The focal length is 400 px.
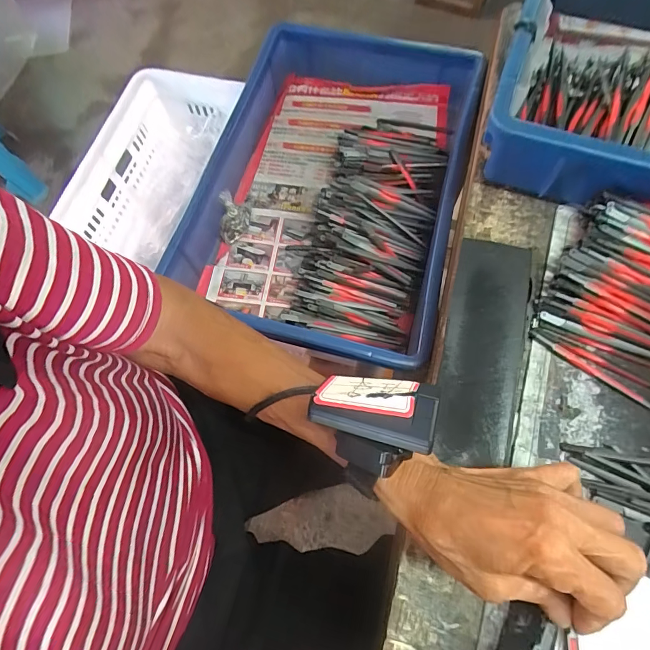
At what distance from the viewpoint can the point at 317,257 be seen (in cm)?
44.4

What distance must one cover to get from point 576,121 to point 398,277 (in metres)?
0.204

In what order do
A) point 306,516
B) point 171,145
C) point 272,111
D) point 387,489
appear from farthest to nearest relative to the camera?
point 306,516, point 171,145, point 272,111, point 387,489

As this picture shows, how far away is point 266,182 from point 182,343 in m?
0.308

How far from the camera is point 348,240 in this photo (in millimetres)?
423

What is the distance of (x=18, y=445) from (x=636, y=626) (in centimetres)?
34.0

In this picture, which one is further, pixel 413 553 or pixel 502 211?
pixel 502 211

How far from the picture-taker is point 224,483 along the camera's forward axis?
40.9 cm

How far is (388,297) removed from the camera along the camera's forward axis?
438 millimetres

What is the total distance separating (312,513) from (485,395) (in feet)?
2.225

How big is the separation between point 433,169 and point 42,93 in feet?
4.543

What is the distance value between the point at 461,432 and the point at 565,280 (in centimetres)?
14.8

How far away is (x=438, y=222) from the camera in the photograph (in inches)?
16.77

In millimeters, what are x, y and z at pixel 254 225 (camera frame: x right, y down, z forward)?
(-86, -122, 495)

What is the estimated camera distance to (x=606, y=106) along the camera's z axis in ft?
1.091

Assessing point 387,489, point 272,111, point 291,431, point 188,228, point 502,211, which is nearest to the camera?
point 387,489

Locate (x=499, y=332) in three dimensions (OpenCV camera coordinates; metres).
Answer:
(0.138, 0.006, 0.318)

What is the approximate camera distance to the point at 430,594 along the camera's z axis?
26.9 cm

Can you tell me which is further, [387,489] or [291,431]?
[291,431]

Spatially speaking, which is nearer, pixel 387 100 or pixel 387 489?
pixel 387 489

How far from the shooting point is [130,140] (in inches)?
23.89

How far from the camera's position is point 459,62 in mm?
465

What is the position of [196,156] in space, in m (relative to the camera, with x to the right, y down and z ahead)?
(-0.208, -0.272, 0.649)
